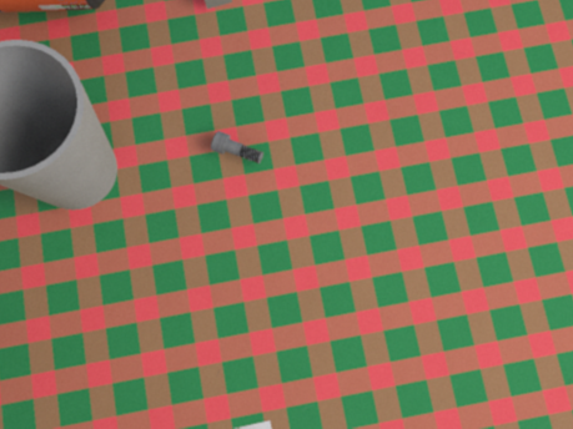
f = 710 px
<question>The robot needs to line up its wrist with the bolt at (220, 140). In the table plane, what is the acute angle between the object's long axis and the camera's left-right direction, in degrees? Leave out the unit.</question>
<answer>22</answer>
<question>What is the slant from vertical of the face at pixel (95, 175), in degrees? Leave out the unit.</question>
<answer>6</answer>
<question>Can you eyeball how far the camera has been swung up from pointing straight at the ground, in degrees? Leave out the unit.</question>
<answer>13</answer>
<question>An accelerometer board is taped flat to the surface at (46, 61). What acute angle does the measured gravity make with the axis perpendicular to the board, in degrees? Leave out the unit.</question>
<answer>84</answer>
